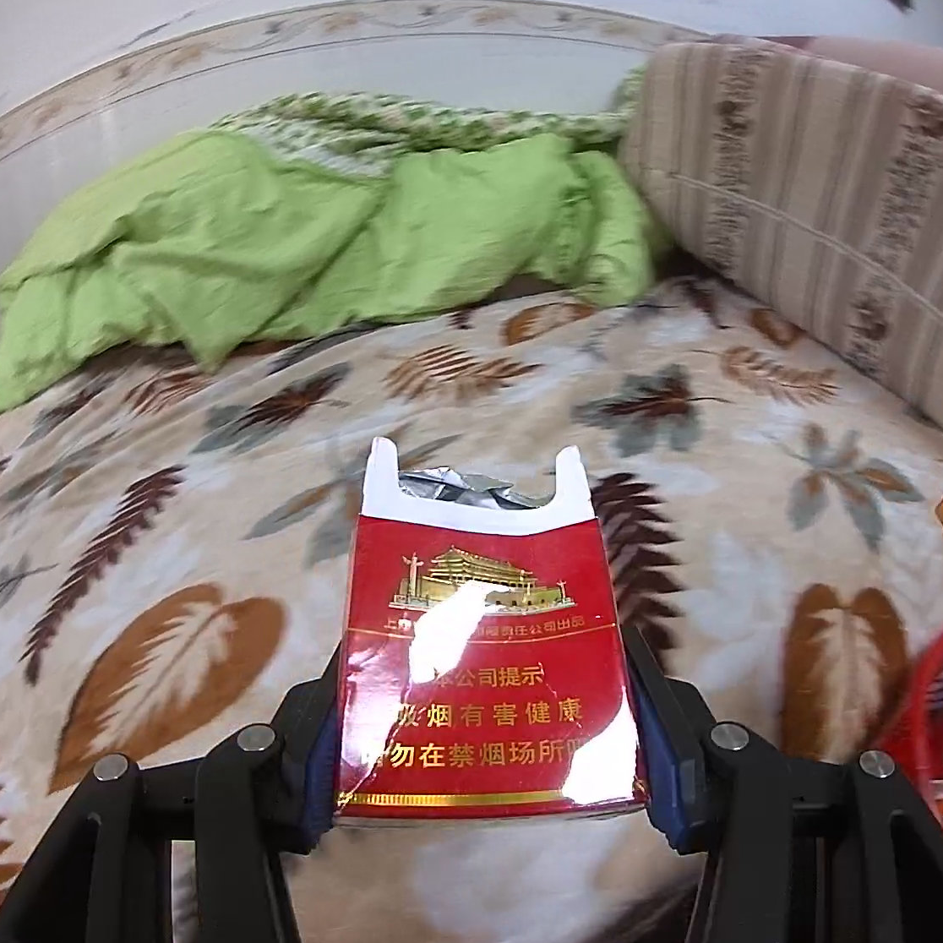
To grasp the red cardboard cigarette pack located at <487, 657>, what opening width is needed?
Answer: 5.3 cm
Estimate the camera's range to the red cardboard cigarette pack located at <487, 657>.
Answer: 9.3 cm
